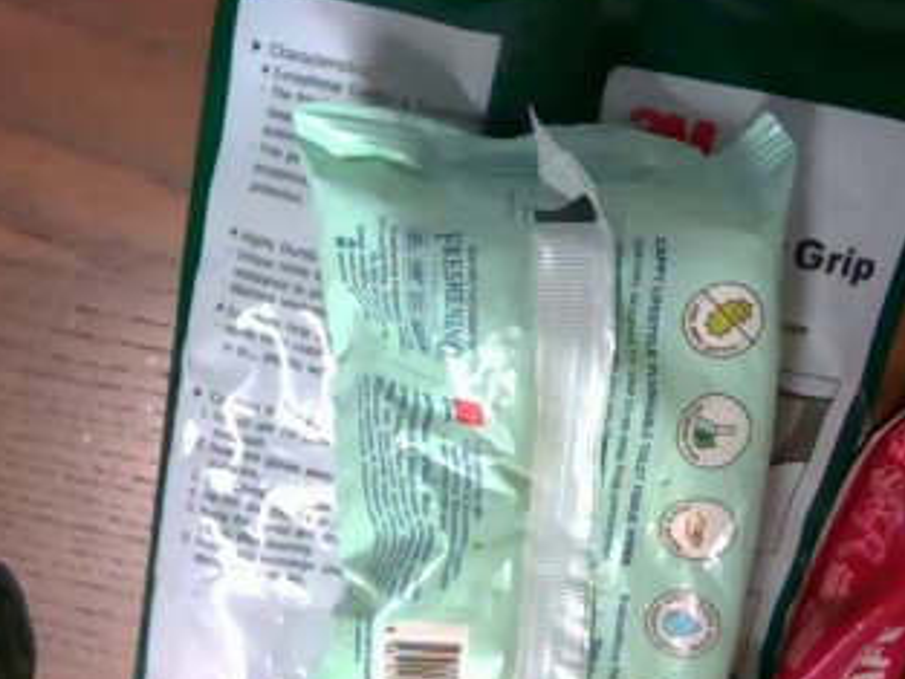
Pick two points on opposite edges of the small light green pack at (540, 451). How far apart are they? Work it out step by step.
Real size: about 7.4 cm
Edge pixels: (336, 446), (767, 458)
Size in pixels = sqrt((767 - 336)^2 + (458 - 446)^2) = 431 px
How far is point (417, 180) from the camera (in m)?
0.152
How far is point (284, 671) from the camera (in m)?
0.199
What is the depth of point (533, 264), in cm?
14.6
